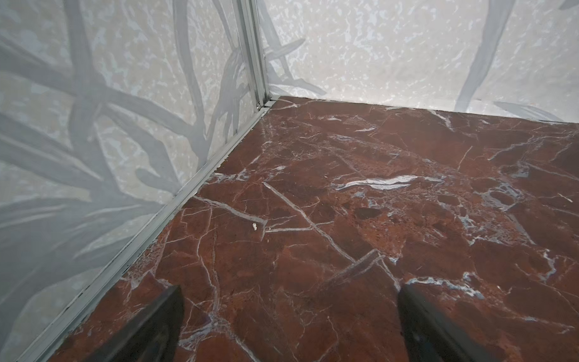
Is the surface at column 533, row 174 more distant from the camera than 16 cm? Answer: Yes.
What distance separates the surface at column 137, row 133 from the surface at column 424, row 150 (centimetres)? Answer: Straight line: 38.0 cm.
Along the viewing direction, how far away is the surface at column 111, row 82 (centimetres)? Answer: That's 24.0 cm.
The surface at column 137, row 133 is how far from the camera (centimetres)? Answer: Roughly 27.6 cm from the viewpoint.
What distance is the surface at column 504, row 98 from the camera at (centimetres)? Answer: That's 33.7 cm.
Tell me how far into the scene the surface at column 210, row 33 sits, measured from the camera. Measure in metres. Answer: 0.347 m from the camera.
